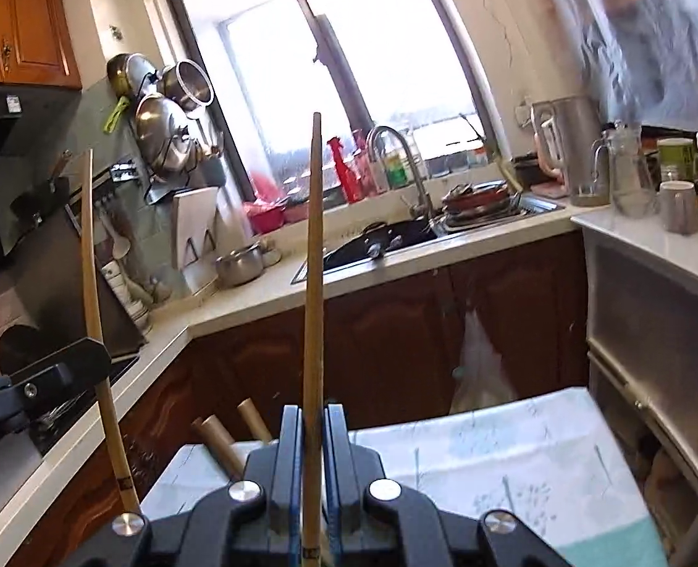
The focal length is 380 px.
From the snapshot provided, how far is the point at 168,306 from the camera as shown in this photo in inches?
43.52

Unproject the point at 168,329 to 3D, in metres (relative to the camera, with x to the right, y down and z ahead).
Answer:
(-0.501, 0.123, 0.961)

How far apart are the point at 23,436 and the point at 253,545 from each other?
64.7cm

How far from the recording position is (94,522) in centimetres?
44.8

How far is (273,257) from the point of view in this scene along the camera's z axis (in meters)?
1.341

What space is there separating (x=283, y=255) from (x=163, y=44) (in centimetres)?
97.5

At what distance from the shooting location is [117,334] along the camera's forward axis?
2.771 feet

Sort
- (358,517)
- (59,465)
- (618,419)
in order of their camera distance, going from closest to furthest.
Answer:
(358,517) → (59,465) → (618,419)

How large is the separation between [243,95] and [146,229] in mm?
809

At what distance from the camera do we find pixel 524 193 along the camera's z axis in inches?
44.98

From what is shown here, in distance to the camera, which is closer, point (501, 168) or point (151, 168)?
point (151, 168)

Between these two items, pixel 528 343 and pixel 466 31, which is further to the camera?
pixel 466 31

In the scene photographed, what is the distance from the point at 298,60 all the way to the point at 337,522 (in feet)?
5.492

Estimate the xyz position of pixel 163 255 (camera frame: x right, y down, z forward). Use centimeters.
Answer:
(-56.8, -9.6, 106.4)

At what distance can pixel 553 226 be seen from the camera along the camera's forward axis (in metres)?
0.828

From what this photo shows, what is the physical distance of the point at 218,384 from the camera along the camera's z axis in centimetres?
99.6

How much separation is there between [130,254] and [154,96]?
521mm

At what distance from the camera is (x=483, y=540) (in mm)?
61

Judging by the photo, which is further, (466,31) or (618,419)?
(466,31)

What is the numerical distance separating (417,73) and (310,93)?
454 millimetres

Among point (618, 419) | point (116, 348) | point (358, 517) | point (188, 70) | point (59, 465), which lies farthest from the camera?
point (188, 70)

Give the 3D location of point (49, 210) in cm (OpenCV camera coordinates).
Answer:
(-79.8, -22.0, 77.1)

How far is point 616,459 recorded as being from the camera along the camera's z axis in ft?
0.969
